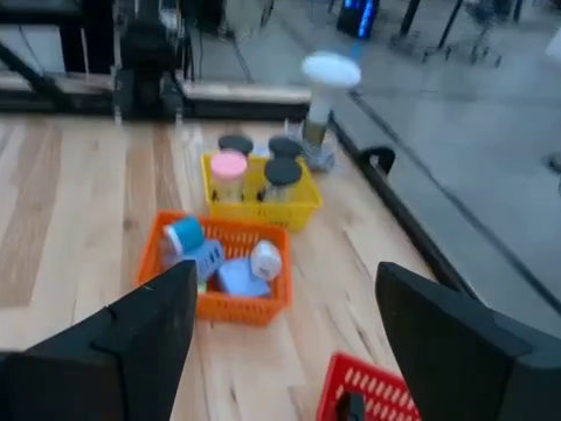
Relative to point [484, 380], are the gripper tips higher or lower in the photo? Higher
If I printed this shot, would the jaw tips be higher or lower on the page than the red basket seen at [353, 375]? Higher
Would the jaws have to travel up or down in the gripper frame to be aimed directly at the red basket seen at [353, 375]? Down
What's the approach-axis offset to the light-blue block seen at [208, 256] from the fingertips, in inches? About 11 inches
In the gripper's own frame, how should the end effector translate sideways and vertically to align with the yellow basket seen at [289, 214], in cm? Right by 4 centimeters / down by 12 centimeters
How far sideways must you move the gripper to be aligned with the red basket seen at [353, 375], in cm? Right by 8 centimeters
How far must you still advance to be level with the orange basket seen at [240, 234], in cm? About 33 centimeters
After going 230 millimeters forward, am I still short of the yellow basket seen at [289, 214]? Yes
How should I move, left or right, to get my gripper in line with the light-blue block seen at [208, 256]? Left
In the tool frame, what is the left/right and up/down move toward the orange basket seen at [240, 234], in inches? Left by 1 inch / down by 5 inches
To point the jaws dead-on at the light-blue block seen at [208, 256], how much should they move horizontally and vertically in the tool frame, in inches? Left by 2 inches / down by 5 inches
